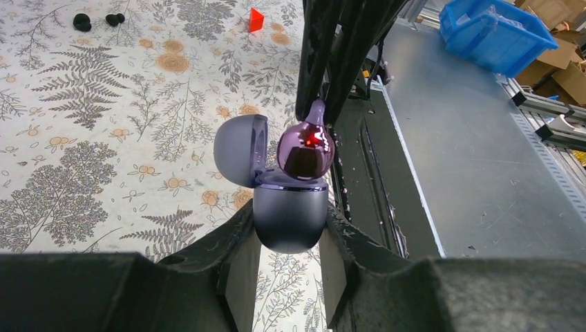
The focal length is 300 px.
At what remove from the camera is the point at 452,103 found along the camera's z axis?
61.9 centimetres

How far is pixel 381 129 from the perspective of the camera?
494 mm

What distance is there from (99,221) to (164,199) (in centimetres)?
6.1

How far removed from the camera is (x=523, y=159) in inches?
22.65

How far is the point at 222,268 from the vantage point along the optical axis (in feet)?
0.231

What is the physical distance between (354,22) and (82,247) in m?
0.303

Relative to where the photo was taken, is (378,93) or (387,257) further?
(378,93)

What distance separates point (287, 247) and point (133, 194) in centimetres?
26.5

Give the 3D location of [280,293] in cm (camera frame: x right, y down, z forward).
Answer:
(-1.4, 12.5, 29.7)

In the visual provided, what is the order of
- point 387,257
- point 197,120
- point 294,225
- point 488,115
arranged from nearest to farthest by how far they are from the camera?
point 387,257
point 294,225
point 197,120
point 488,115

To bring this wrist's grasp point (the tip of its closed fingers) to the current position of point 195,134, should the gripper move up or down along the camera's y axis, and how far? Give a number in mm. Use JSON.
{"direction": "up", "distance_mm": 63}

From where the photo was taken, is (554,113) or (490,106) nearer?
(490,106)

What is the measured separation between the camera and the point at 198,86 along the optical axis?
1.414 ft

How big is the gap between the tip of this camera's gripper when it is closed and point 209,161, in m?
0.237

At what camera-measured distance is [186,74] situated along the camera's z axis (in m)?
0.437

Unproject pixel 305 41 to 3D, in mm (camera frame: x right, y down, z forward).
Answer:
(3, -36, 83)

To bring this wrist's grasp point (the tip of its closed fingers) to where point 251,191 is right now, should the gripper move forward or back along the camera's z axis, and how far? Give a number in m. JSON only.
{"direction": "forward", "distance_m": 0.205}

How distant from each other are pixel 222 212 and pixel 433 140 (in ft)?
1.271

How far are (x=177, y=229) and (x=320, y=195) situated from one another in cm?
24.5

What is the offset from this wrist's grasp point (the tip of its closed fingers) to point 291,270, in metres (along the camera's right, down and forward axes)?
(0.000, 0.089, 0.164)

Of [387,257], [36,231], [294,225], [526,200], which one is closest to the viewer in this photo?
[387,257]

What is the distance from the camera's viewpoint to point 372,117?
1.655ft

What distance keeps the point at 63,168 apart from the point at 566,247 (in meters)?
0.697

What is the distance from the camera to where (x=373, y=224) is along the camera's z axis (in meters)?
0.378

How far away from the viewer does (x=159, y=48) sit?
45.3 cm

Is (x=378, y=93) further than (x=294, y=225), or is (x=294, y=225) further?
(x=378, y=93)

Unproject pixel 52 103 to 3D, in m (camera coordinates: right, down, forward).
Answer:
(-0.283, -0.077, 0.343)
